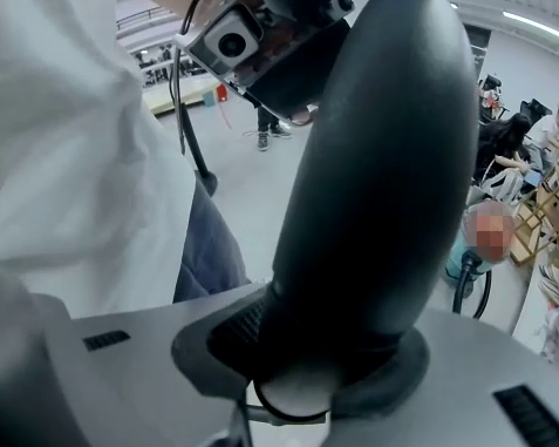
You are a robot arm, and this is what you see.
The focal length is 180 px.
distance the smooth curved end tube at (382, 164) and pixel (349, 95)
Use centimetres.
2.7
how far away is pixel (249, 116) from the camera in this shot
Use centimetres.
225.2
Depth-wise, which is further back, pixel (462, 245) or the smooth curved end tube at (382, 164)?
pixel (462, 245)
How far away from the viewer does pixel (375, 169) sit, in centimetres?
4.7
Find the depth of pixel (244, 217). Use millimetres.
1131
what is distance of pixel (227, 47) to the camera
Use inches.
3.5
